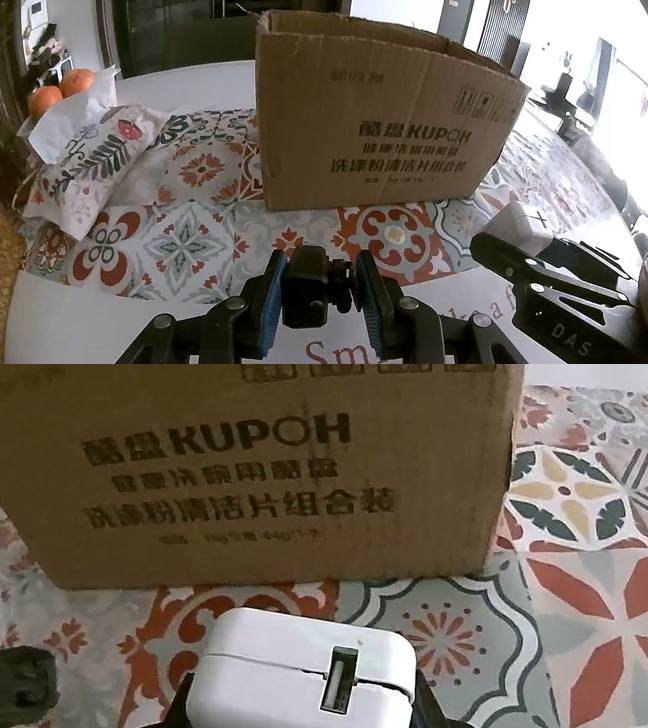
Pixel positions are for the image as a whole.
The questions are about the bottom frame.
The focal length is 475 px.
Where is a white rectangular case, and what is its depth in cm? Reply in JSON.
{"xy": [307, 697], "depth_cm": 8.3}
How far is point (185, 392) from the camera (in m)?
0.146
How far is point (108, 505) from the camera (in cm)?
18.9
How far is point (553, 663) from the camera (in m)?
0.176
